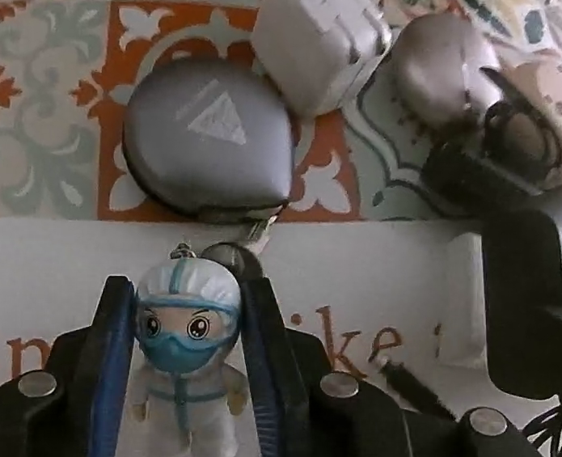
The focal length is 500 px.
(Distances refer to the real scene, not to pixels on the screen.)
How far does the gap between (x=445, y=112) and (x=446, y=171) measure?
0.029m

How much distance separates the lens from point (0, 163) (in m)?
0.150

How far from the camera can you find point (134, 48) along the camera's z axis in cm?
18.2

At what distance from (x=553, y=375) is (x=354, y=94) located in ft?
0.418

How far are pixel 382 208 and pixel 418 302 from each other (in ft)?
0.126

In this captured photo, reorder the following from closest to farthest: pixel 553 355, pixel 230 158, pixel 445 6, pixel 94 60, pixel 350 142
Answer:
pixel 553 355 < pixel 230 158 < pixel 94 60 < pixel 350 142 < pixel 445 6

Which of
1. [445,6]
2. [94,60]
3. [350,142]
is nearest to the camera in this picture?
[94,60]

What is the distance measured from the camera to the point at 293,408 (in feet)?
0.271

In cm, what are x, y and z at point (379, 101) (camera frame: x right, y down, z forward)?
(4.4, -5.3, 20.8)

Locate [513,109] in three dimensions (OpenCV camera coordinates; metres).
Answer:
(0.095, -0.044, 0.182)

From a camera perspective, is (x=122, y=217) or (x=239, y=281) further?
(x=122, y=217)

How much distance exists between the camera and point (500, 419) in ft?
0.256

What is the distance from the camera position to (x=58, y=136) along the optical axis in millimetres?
160

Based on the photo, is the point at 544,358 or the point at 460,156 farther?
the point at 460,156

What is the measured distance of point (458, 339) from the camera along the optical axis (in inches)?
6.58

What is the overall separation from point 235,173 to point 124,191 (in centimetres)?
4.1

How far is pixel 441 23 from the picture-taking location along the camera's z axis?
0.202 metres

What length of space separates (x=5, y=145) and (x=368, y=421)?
14.6 cm

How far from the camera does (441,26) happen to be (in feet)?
0.657

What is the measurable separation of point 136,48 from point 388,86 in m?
0.111

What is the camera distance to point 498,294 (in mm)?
128

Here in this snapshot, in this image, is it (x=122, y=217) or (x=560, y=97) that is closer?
(x=122, y=217)

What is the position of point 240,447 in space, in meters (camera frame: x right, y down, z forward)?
(-0.010, 0.069, 0.145)
